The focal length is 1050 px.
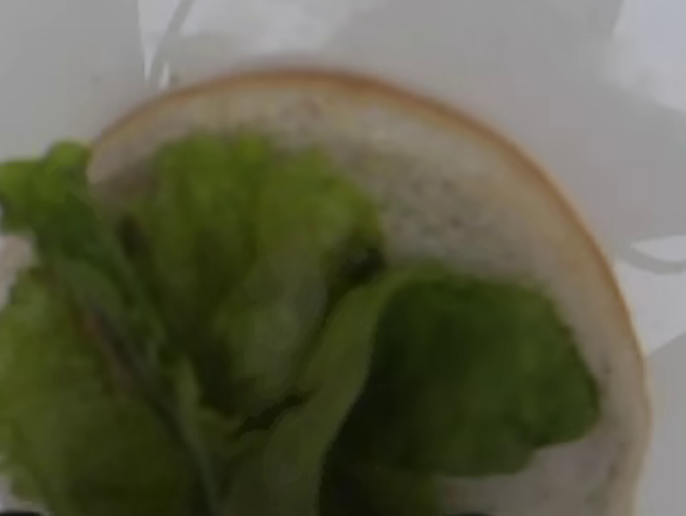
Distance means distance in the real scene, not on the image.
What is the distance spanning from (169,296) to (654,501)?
0.264 feet

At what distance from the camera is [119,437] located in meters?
0.135

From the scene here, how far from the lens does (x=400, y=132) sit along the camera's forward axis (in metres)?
0.129

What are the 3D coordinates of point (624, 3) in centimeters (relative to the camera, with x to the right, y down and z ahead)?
(3.3, -3.0, 13.3)

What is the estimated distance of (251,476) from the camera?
0.115 metres

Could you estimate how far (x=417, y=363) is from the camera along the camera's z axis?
0.419 feet

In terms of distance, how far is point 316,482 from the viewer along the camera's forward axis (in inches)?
4.55

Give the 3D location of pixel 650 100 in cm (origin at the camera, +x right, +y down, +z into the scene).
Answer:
(3.8, -1.9, 13.6)

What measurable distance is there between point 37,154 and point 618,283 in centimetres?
8.1

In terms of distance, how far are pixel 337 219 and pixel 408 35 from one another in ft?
0.092

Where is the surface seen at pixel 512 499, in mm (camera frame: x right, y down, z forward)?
(22, 32, 142)

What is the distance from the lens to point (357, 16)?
136 millimetres

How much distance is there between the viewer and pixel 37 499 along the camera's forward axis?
0.145 metres

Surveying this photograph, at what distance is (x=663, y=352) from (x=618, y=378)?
0.016 m

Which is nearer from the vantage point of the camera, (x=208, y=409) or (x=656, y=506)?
(x=208, y=409)

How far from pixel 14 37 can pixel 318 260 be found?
0.181ft

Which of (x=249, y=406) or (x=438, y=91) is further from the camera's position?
(x=438, y=91)

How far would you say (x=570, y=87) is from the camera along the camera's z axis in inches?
5.38

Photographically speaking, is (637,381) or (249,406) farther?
(637,381)

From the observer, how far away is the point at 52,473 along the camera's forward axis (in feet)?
0.450
